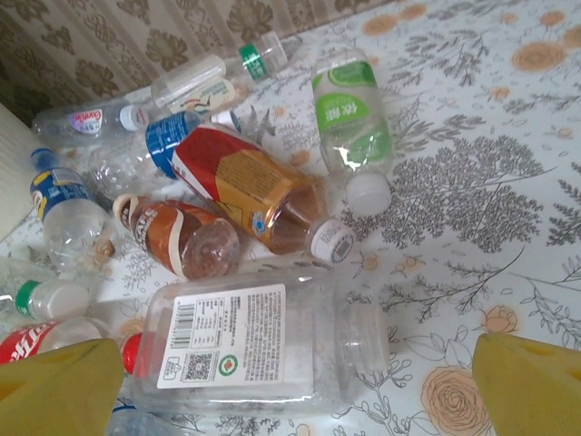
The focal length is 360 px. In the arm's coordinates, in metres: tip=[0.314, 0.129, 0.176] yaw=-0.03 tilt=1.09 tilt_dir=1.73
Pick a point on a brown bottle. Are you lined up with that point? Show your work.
Brown bottle: at (194, 242)
Going straight down, the gripper lands at: (388, 417)
Offset right in the image ≈ -0.117 m
Offset up in the image ≈ 0.117 m
Image right, in the arm's axes = (cos(yaw), sin(yaw)) = (cos(-0.03), sin(-0.03)) = (1.000, -0.030)
Image up, in the arm's axes = (-sin(yaw), cos(yaw)) = (0.030, 1.000)
Move = offset right × image right + offset up × image up = -0.117 × (1.000, -0.030) + 0.117 × (0.030, 1.000) = (-0.113, 0.121) m
Target = tip + move = (0.314, 0.129) + (-0.113, 0.121) = (0.201, 0.250) m
Length of the move = √((-0.113)² + 0.121²) = 0.166 m
Lined up (within 0.02 m)? 0.166 ≥ 0.02, so no
